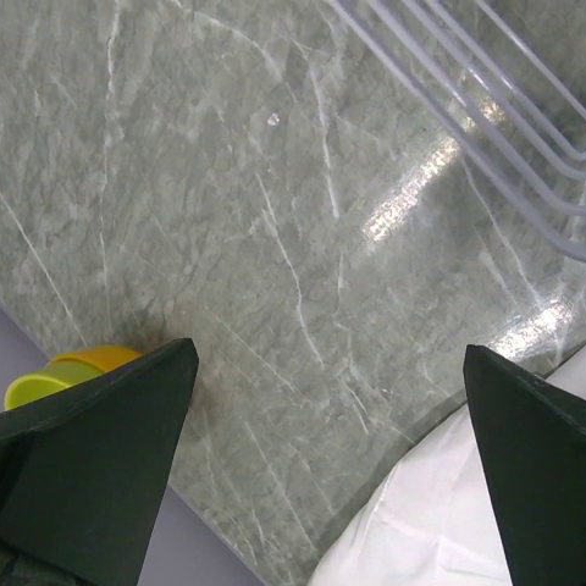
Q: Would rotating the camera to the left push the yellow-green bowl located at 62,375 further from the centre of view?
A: No
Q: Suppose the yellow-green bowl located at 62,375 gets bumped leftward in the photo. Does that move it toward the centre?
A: No
